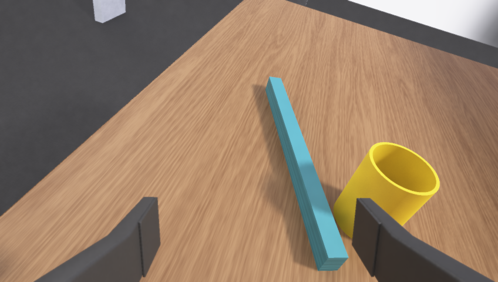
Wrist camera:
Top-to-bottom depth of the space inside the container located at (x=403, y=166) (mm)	59
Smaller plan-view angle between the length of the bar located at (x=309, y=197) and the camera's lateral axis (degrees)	83
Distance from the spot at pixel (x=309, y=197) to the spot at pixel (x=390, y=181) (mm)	59
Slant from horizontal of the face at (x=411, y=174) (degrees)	90
